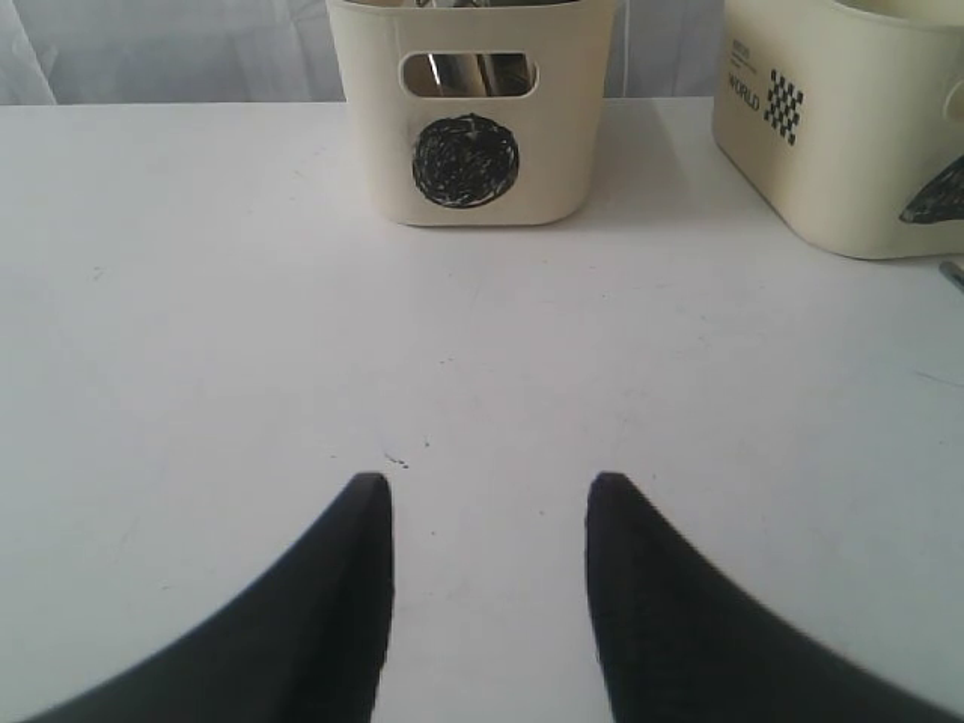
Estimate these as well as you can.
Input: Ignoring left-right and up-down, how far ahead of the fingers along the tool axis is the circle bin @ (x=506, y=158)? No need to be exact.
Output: 37cm
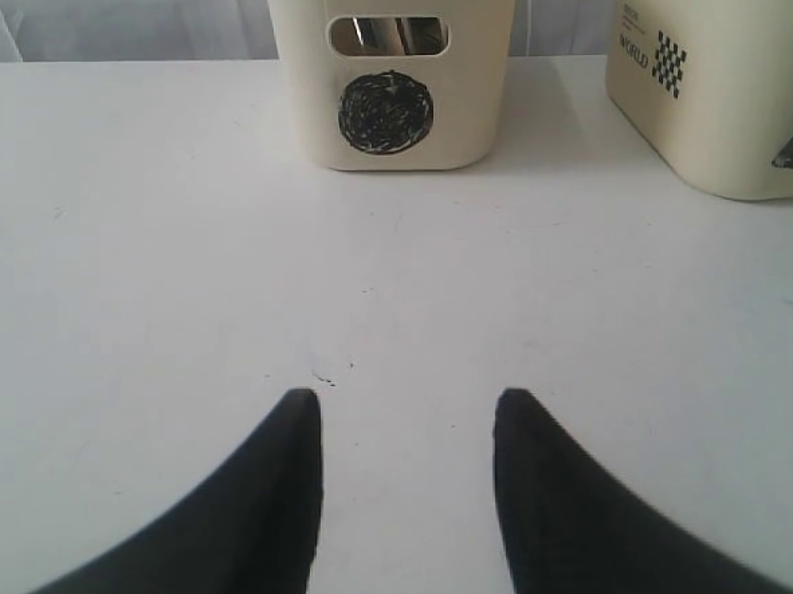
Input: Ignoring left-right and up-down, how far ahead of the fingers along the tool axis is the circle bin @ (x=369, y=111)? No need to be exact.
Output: 36cm
